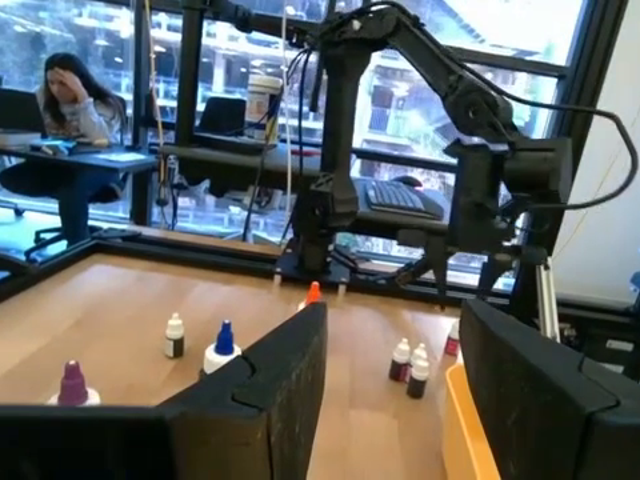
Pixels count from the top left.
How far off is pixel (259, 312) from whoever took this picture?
62.2 centimeters
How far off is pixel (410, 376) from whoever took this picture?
47.4 centimeters
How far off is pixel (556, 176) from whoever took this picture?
48.3 centimeters
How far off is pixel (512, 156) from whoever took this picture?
50.6 centimeters
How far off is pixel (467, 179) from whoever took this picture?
53.5 centimeters
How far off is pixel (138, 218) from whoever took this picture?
240.4 centimeters
